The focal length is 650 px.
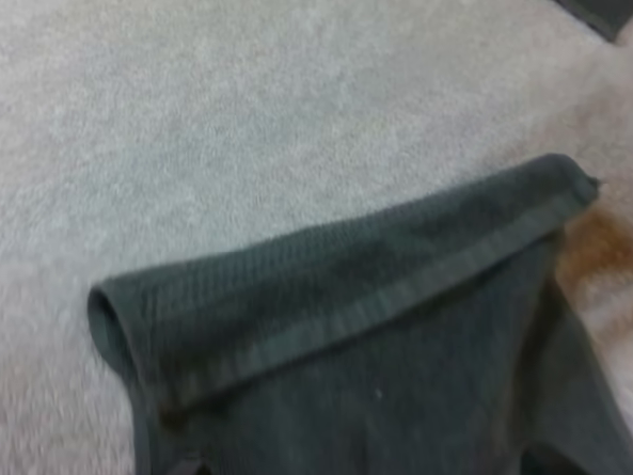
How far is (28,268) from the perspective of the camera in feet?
1.099

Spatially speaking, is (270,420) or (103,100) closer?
(270,420)

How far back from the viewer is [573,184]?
386 mm

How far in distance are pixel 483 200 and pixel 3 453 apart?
27.8 centimetres

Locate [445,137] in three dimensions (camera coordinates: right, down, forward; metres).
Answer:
(0.080, -0.062, 0.400)

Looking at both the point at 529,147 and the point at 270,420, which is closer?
the point at 270,420

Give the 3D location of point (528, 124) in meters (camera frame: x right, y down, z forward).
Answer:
(0.134, -0.071, 0.409)

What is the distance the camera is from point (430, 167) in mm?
392

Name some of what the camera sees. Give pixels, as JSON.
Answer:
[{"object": "narrow folded band", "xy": [345, 279]}]

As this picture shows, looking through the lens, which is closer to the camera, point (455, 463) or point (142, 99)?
point (455, 463)

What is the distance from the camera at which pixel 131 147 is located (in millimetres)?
369

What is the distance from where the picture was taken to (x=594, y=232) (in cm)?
38.7

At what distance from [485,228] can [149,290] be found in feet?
0.617

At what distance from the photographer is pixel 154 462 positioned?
0.308 meters

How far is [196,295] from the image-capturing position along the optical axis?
1.083 ft

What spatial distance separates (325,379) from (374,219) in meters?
0.094

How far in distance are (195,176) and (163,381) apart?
11.7 cm

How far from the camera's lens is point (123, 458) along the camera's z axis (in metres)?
0.311
